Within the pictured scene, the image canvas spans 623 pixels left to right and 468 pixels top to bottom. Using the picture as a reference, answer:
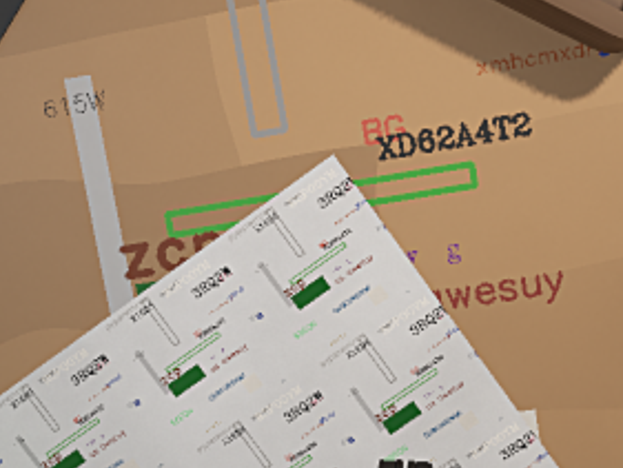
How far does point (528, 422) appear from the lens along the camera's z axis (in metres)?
0.225

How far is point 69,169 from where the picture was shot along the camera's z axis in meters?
0.234

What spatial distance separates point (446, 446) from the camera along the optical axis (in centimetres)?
23.0

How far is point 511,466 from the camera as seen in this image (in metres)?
0.228

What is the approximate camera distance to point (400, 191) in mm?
220
